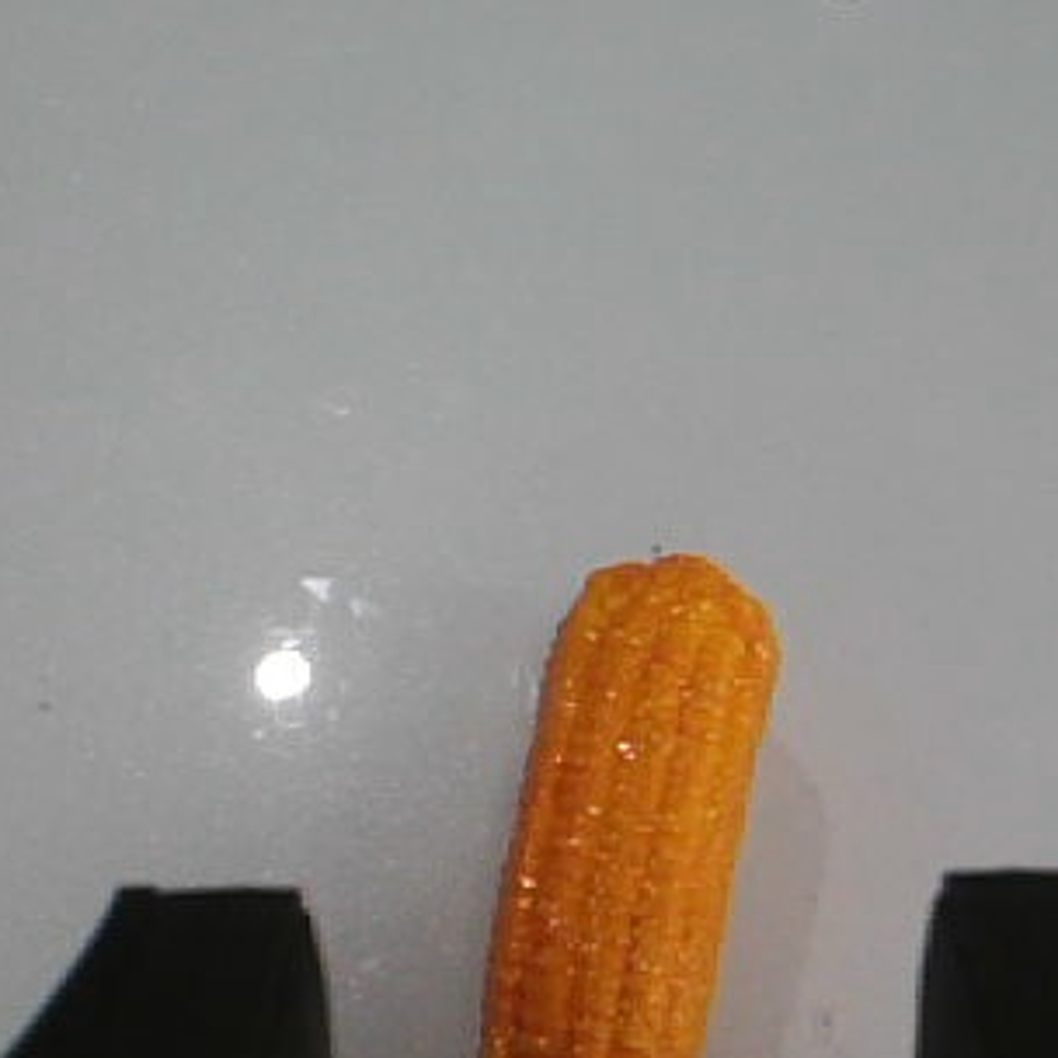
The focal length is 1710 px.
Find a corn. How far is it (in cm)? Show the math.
Location: (669, 652)
Endpoints: (504, 893), (722, 936)
Span in the image = √((722 − 504)² + (936 − 893)²) = 222 px
Real span ≈ 4.0 cm
Distance = focal length × real span / span in the image = 1710 × 4.0 / 222 = 30.8 cm
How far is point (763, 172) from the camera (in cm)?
46.8
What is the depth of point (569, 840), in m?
0.312
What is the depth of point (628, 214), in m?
0.461
